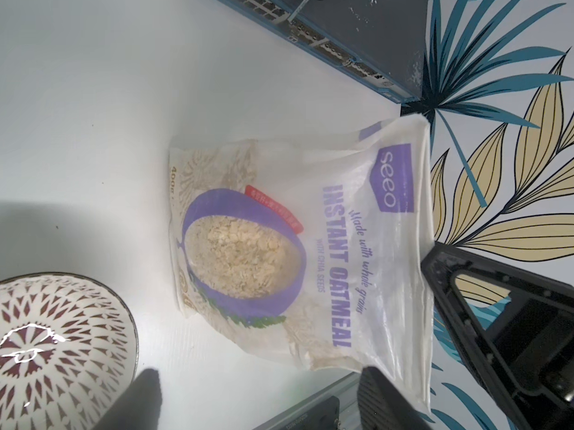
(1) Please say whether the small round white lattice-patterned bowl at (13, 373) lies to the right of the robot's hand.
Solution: No.
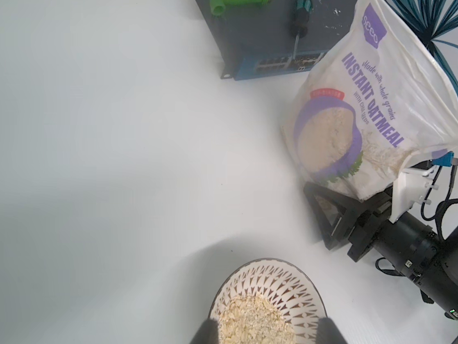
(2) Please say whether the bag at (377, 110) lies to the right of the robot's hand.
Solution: Yes.
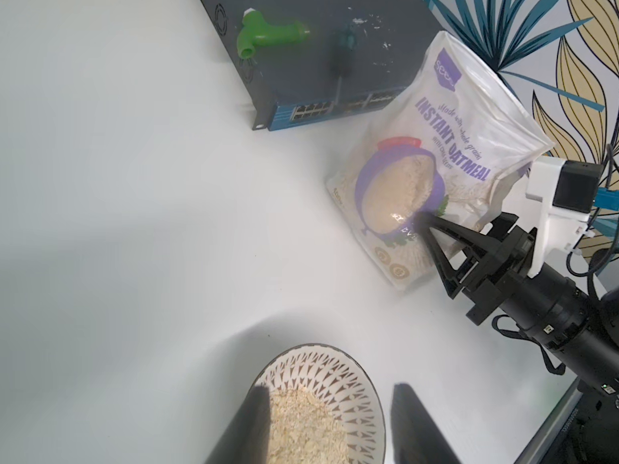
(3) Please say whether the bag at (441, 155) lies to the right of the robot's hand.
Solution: Yes.
